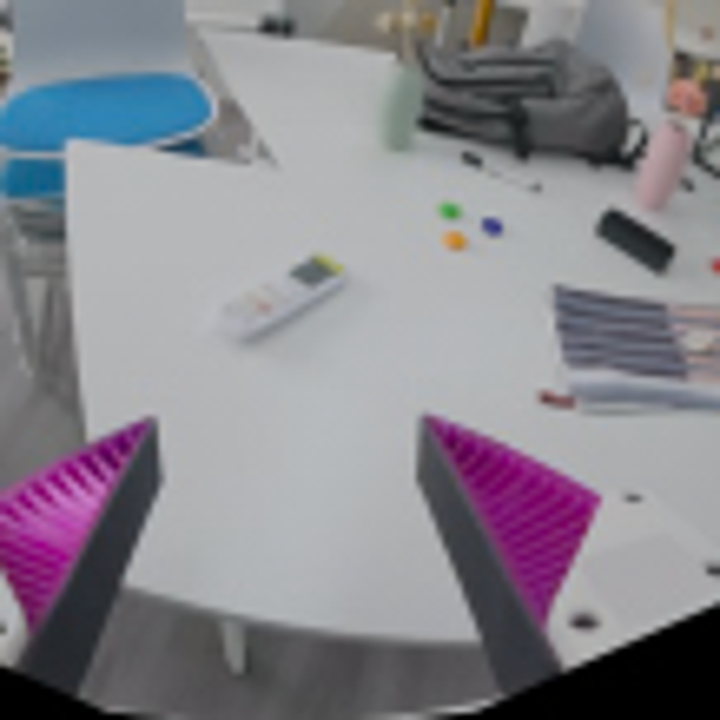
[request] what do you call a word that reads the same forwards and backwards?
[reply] it's called a palindrome, like 'level'.
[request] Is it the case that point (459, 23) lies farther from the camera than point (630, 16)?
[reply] yep
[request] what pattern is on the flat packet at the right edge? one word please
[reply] stripes
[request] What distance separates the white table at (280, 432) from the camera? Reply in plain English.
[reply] I'd say 20.3 inches.
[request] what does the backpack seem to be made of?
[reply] it looks like it's made of fabric.
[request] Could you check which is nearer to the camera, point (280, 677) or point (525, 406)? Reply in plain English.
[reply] The closer one is point (525, 406).
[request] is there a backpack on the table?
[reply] yes, there's a backpack towards the back of the table.
